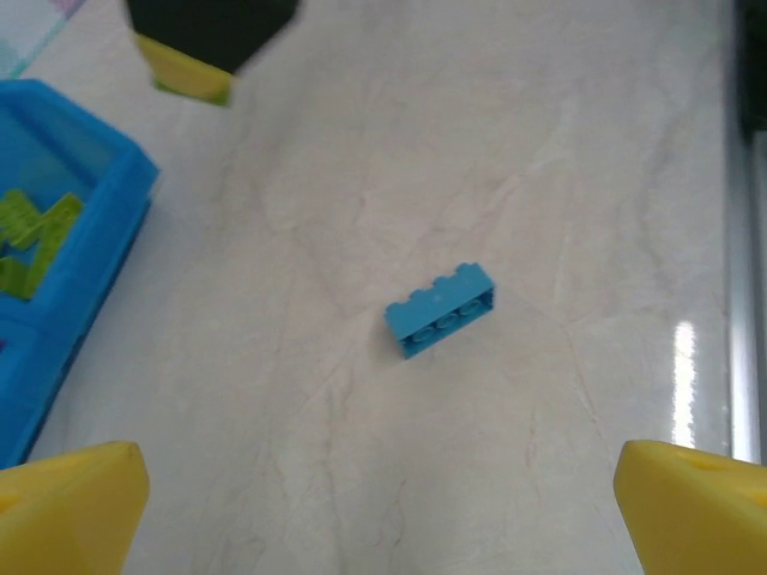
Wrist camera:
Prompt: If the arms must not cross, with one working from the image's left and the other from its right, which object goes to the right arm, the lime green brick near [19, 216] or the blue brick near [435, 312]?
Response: the blue brick

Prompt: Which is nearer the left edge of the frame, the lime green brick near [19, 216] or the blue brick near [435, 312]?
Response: the lime green brick

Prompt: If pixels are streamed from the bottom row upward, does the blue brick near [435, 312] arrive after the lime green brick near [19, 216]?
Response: no

